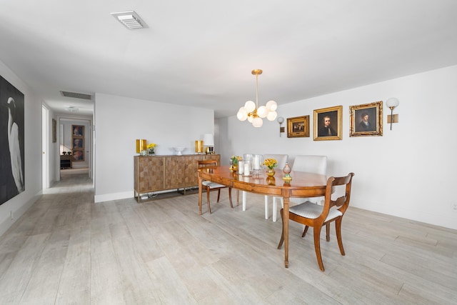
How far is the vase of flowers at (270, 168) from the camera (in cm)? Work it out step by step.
Opposite edges: (270, 158), (270, 176)
Physical span ≈ 23.9 cm
Span in pixels = 176 − 158 = 18 px
Focal length ≈ 190 px
Distance = focal length × physical span / span in pixels = 190 × 23.9 / 18 = 252.3 cm
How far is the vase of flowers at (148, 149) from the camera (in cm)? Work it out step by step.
Opposite edges: (139, 153), (155, 152)
Physical span ≈ 35.5 cm
Span in pixels = √((155 − 139)² + (153 − 152)²) = 16 px
Distance = focal length × physical span / span in pixels = 190 × 35.5 / 16 = 421.6 cm
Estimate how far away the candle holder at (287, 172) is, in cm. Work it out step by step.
Opposite edges: (287, 162), (287, 183)
Physical span ≈ 22.3 cm
Span in pixels = 183 − 162 = 21 px
Distance = focal length × physical span / span in pixels = 190 × 22.3 / 21 = 201.8 cm
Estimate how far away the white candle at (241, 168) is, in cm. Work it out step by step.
Opposite edges: (241, 160), (240, 174)
Physical span ≈ 19.5 cm
Span in pixels = √((241 − 240)² + (174 − 160)²) = 14 px
Distance = focal length × physical span / span in pixels = 190 × 19.5 / 14 = 264.6 cm
